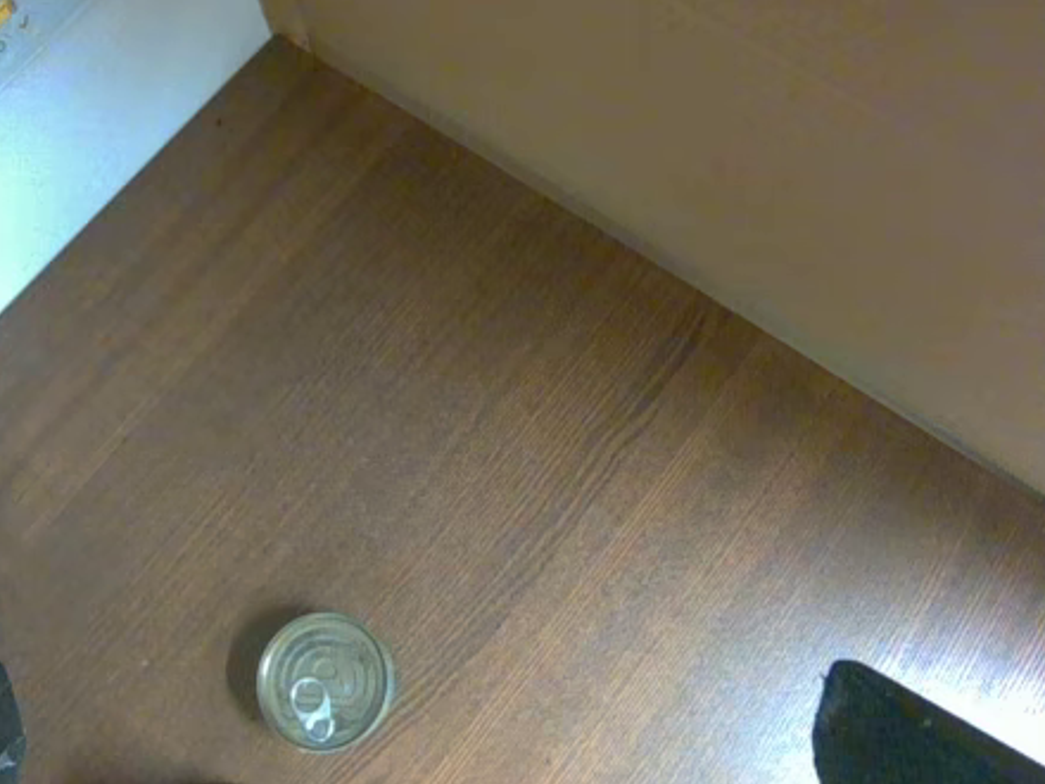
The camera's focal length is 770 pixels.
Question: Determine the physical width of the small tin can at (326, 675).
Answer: 7.6 centimetres

